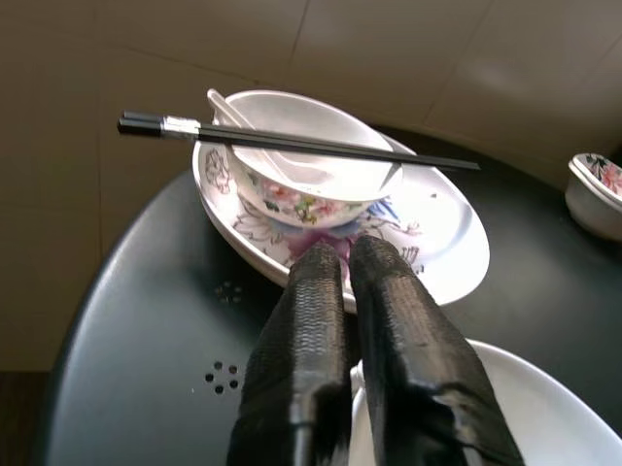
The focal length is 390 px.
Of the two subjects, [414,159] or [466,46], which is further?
[466,46]

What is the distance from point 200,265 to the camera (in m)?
0.229

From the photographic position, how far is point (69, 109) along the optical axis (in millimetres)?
417

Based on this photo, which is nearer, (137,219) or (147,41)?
(137,219)

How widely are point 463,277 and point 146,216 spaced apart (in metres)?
0.206

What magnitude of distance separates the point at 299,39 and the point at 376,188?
0.223 metres

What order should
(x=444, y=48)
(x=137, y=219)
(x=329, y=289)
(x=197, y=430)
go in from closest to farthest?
(x=329, y=289)
(x=197, y=430)
(x=137, y=219)
(x=444, y=48)

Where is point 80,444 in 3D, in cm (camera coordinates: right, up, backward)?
(-8.8, -8.2, -14.9)

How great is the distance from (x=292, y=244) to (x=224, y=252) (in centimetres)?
4.3

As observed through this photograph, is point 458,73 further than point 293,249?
Yes

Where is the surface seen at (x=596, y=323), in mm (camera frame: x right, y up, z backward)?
(232, -76, -315)

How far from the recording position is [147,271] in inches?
8.48

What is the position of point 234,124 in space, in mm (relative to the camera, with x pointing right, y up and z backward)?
(-49, 67, -251)

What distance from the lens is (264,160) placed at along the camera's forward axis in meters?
0.251

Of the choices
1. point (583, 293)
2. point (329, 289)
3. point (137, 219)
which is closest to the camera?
point (329, 289)

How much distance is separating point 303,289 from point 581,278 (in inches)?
15.42

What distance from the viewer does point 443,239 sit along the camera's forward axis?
30.2cm

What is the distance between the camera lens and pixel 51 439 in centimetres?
14.8

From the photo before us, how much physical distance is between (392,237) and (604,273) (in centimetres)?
25.2

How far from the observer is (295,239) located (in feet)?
0.852

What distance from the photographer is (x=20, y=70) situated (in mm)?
383

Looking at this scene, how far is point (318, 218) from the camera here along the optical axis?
0.239 metres

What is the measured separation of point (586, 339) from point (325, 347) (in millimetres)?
320
